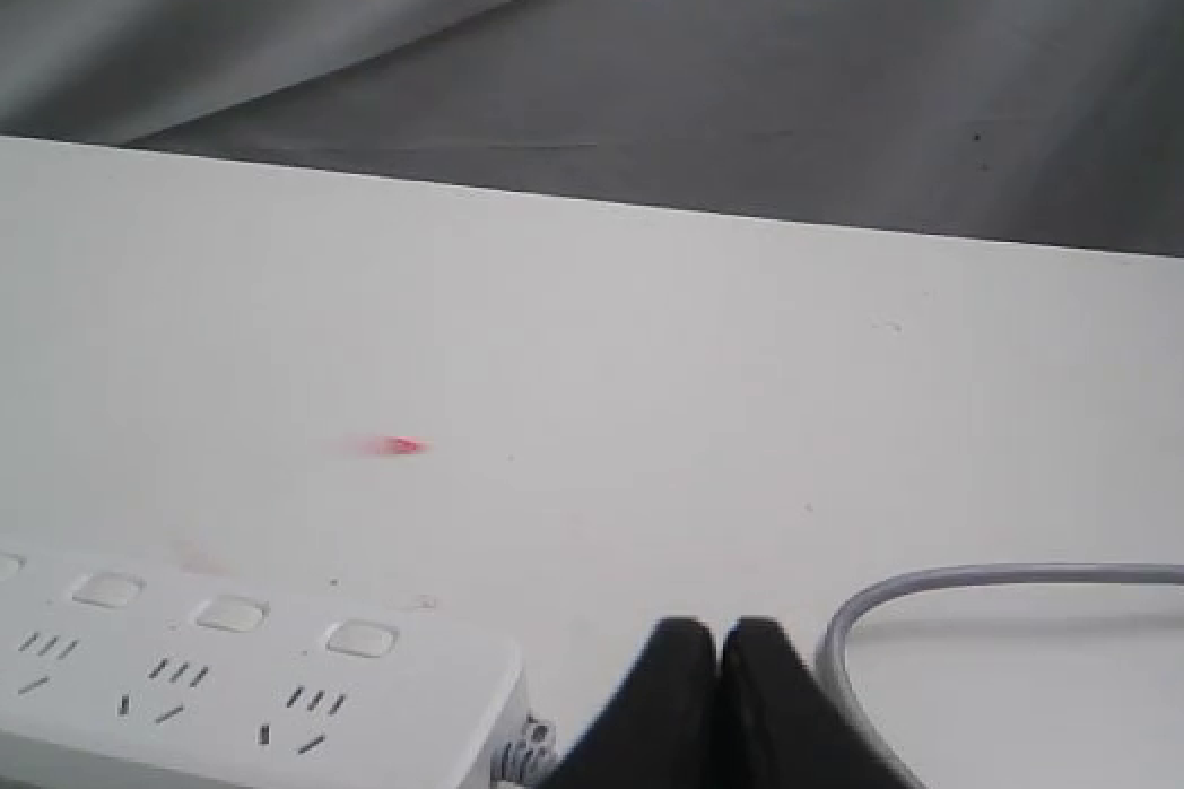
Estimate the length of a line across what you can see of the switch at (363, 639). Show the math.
Actual span ≈ 1.8 cm
Endpoints: (331, 634), (391, 644)
Apparent span = √((391 - 331)² + (644 - 634)²) = 61 px
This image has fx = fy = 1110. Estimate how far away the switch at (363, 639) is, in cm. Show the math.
Distance from the camera = focal length × actual span / apparent span = 1110 × 1.8 / 61 = 32.8 cm
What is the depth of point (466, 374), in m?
0.52
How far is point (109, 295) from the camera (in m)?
0.56
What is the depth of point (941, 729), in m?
0.35
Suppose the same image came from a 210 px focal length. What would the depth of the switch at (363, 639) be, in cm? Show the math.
Distance from the camera = focal length × actual span / apparent span = 210 × 1.8 / 61 = 6.2 cm
